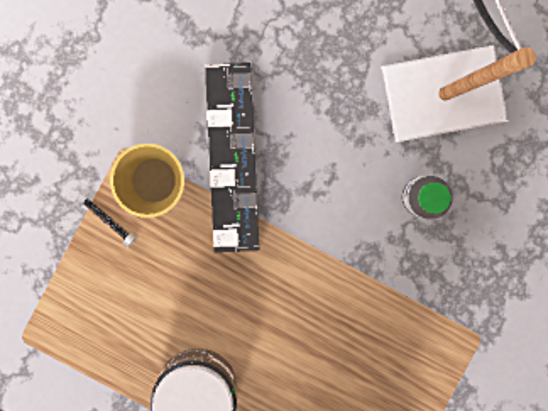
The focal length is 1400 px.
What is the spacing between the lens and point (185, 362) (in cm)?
134.7

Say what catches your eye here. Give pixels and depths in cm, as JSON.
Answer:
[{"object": "jar", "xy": [195, 398], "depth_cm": 132.9}, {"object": "bottle", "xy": [427, 197], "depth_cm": 135.4}, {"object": "cup", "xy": [147, 180], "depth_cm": 144.6}, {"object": "box", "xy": [232, 158], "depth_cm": 141.4}]

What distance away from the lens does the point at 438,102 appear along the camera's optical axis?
1.44 metres

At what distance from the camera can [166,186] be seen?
144.7 cm

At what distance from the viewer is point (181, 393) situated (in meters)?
1.33

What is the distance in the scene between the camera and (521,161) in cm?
145.7

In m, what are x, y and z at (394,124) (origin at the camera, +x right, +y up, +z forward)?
(0.124, 0.083, 1.440)

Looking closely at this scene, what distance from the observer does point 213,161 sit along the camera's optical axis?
1414 mm

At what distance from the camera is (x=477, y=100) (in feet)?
4.72

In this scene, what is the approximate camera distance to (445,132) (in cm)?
144.2
